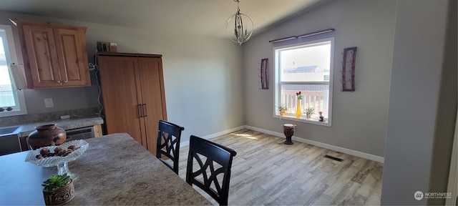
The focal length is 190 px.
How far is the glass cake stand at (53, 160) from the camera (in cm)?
108.6
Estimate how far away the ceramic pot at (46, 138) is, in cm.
129.4
